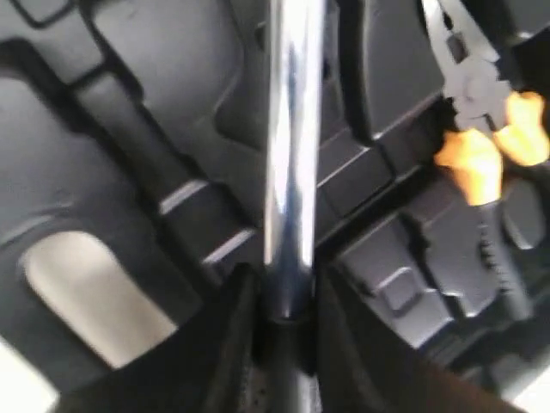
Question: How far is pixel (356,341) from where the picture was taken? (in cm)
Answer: 7.6 centimetres

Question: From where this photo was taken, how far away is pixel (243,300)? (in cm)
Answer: 9.1 centimetres

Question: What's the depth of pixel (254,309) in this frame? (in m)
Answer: 0.090 metres

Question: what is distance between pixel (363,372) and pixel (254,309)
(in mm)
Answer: 30 millimetres

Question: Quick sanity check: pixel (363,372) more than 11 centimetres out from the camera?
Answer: no

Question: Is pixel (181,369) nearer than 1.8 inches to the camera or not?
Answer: no

